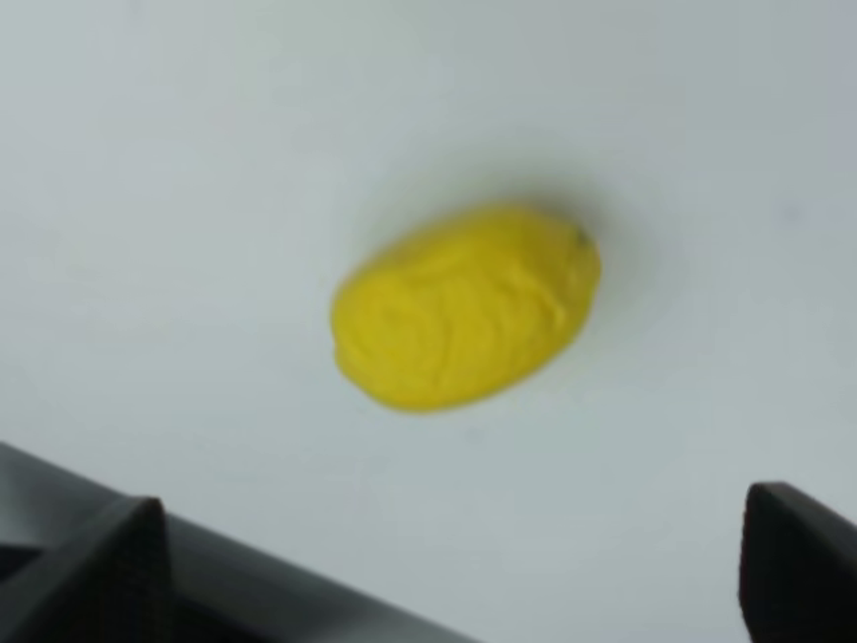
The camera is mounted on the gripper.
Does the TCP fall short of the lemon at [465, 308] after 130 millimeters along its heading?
no
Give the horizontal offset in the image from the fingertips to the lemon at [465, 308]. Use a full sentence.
I need to move sideways to line up with the lemon at [465, 308], and the move is 6 millimeters to the right.
